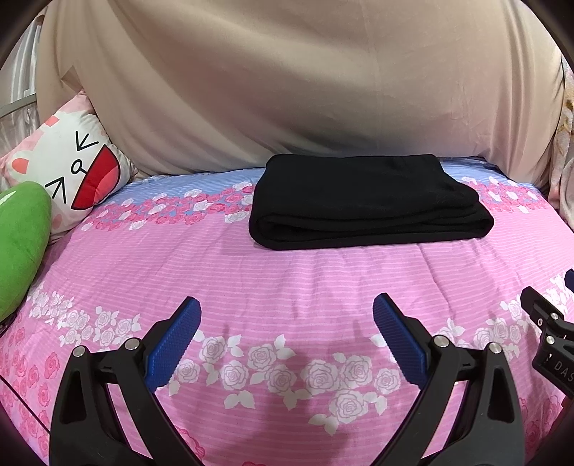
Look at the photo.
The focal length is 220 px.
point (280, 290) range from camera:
0.193 meters
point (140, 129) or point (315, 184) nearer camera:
point (315, 184)
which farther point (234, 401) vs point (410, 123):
point (410, 123)
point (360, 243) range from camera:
0.227 meters
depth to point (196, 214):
0.330 meters
